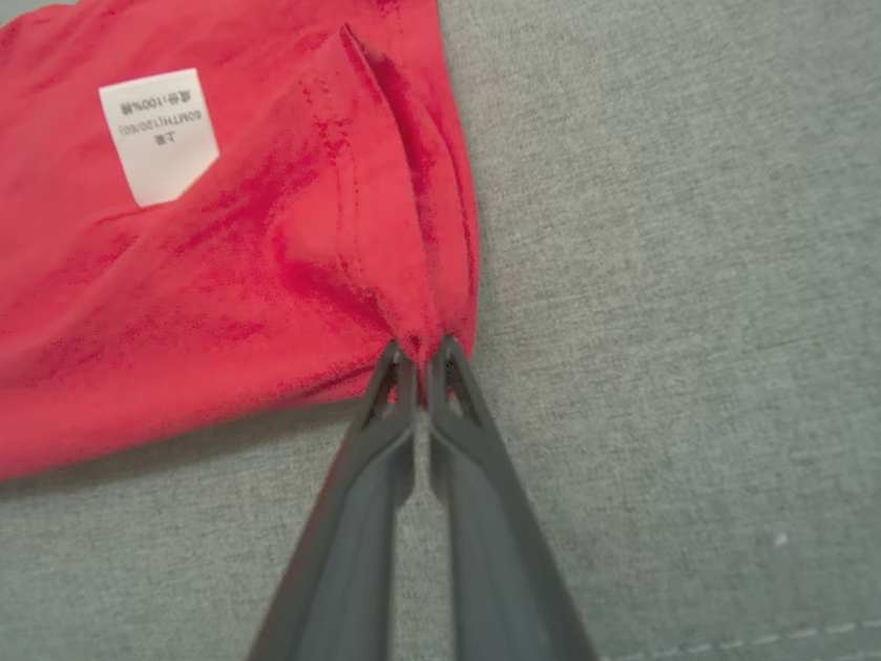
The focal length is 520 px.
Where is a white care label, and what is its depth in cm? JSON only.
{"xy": [158, 118], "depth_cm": 13.6}
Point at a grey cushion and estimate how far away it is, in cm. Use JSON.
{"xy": [769, 107], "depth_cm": 11.6}
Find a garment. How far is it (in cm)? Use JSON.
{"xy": [158, 312], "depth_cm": 13.7}
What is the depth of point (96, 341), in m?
0.139
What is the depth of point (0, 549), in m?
0.147
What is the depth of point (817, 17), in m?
0.121
